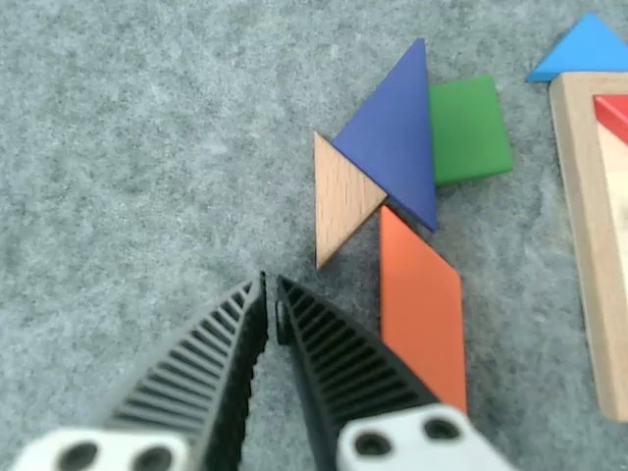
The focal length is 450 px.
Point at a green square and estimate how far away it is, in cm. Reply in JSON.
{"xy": [472, 128], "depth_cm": 14.3}
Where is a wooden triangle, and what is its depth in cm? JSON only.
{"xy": [340, 195], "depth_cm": 13.5}
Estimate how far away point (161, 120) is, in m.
0.15
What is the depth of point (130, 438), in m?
0.07
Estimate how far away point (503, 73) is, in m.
0.16
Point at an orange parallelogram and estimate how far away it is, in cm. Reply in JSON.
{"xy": [421, 304], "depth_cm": 12.8}
